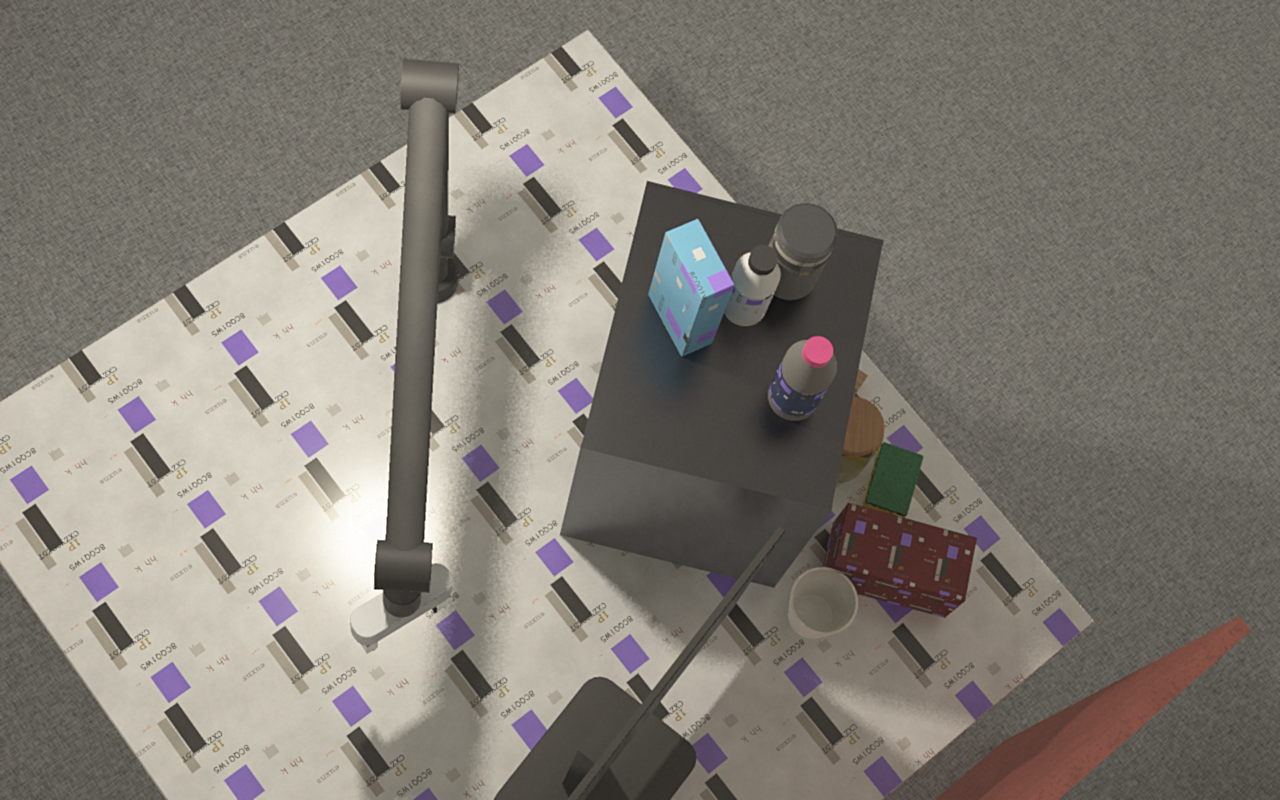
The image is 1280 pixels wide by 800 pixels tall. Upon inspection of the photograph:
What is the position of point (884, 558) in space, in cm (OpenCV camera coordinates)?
(30.3, 19.6, 220.4)

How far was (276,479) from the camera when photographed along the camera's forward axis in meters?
2.256

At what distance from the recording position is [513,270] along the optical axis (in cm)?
238.7

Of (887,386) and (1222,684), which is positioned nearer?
(887,386)

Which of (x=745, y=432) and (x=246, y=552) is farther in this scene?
(x=246, y=552)

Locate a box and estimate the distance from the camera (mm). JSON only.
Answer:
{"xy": [901, 559], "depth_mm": 2206}

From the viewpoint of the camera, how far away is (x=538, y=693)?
7.216 feet

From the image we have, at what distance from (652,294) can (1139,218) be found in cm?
152.2

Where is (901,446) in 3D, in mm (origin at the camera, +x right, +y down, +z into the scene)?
(347, 62, 2360)

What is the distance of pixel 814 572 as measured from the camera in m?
2.210

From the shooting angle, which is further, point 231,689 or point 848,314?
point 231,689

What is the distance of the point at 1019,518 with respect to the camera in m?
2.990

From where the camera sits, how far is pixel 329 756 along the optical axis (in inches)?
84.54

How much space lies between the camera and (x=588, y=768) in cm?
195.0

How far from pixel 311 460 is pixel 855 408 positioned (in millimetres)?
693

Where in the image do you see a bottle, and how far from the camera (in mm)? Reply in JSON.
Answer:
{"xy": [802, 378], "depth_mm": 1870}

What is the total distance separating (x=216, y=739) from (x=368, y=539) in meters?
0.304

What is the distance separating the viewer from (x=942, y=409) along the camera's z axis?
119.75 inches

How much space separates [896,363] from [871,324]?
0.267 ft
